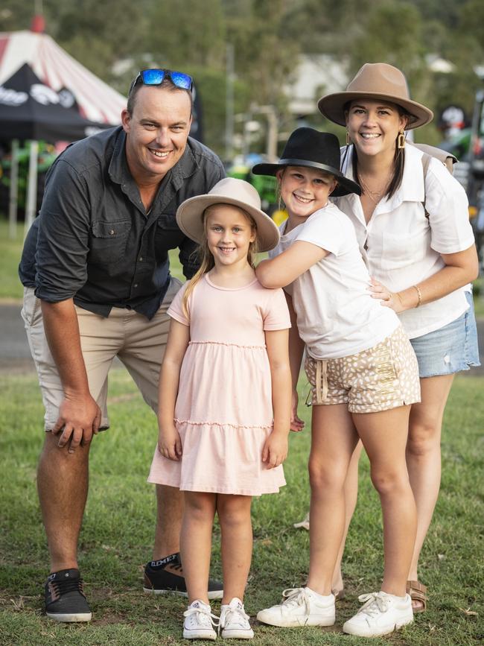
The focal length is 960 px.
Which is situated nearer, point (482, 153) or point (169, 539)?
point (169, 539)

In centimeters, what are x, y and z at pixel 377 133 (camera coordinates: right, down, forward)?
(51, -72, 362)

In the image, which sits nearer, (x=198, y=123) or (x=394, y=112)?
(x=394, y=112)

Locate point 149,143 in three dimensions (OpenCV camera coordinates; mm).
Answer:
(-354, -685, 3648)

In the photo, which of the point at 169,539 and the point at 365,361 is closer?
the point at 365,361

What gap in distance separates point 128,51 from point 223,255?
232 ft

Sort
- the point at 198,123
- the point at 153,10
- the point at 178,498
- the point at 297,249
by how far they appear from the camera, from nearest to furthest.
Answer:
1. the point at 297,249
2. the point at 178,498
3. the point at 198,123
4. the point at 153,10

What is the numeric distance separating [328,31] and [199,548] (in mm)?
65062

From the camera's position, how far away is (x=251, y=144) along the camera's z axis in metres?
64.3

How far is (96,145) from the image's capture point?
380 centimetres

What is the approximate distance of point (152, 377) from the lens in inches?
166

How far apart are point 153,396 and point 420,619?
1453mm

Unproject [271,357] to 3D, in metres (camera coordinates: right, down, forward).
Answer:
(0.11, 0.13, 3.57)

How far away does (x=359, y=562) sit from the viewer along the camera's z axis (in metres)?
4.48

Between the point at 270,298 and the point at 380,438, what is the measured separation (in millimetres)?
680

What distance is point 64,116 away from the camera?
1484cm

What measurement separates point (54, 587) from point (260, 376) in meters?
1.23

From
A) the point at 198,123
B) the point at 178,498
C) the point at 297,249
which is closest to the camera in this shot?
the point at 297,249

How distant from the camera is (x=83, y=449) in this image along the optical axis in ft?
12.9

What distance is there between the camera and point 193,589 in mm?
3596

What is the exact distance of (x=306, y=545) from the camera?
4.69 meters

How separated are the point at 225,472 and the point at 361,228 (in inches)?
42.3

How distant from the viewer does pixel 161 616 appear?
3.83m
